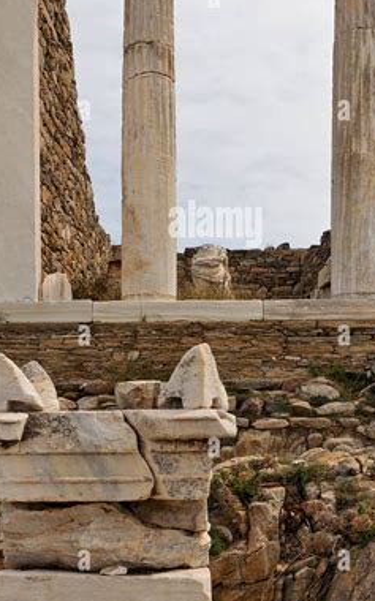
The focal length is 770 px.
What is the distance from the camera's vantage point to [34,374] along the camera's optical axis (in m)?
4.20

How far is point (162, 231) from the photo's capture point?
8364 mm

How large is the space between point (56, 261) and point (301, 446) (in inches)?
184

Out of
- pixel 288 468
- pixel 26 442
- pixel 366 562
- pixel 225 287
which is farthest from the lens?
pixel 225 287

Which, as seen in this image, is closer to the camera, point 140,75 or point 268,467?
point 268,467

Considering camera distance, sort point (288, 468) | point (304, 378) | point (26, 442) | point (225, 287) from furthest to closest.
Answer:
1. point (225, 287)
2. point (304, 378)
3. point (288, 468)
4. point (26, 442)

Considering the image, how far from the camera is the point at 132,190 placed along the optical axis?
27.7ft

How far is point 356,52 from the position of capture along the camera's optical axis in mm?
8395

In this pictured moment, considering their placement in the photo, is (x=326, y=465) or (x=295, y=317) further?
(x=295, y=317)

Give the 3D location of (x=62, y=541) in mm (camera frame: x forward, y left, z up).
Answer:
(3495, 552, -1066)

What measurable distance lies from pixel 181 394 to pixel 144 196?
5.00 m

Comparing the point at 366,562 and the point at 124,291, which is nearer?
the point at 366,562

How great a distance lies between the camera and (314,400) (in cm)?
683

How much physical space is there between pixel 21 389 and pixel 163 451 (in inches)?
27.2

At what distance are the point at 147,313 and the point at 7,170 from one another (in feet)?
7.33

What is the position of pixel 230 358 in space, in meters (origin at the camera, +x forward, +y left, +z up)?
(7.79, -0.43, -0.58)

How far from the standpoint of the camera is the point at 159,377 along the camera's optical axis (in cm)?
748

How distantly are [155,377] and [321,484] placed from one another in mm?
2486

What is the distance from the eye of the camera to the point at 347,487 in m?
5.26

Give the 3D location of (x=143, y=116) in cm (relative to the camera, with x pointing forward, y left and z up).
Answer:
(839, 49, 202)

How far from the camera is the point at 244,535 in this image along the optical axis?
5.10 metres

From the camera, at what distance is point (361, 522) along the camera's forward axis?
4891mm

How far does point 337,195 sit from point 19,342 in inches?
148
